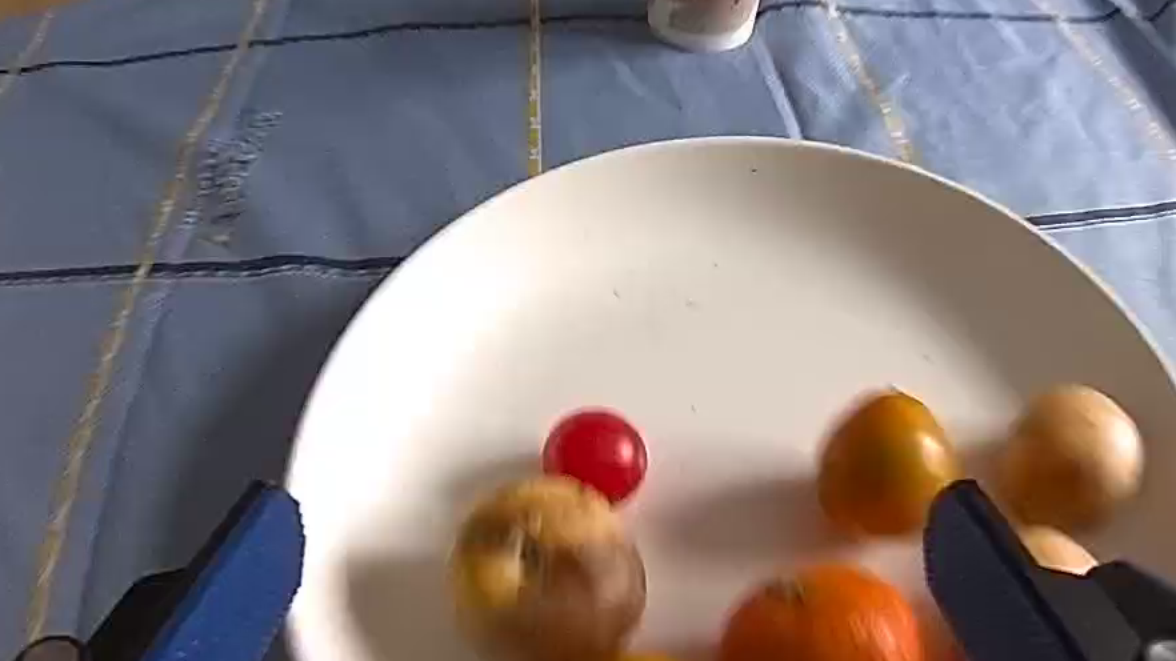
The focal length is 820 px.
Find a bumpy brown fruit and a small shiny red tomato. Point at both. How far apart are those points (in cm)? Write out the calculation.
Bumpy brown fruit: pixel (552, 573), depth ≈ 16.6 cm
Small shiny red tomato: pixel (595, 453), depth ≈ 20.3 cm
Difference across the image ≈ 2.0 cm
Depth difference = 20.3 − 16.6 = 3.7 cm
Total distance = √(difference across the image² + depth difference²) = √(2.0² + 3.7²) = 4.2 cm
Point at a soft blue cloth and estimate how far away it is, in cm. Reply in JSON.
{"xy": [92, 327], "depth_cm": 26.2}
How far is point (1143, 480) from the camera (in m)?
0.203
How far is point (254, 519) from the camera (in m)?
0.096
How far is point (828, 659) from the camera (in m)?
0.147
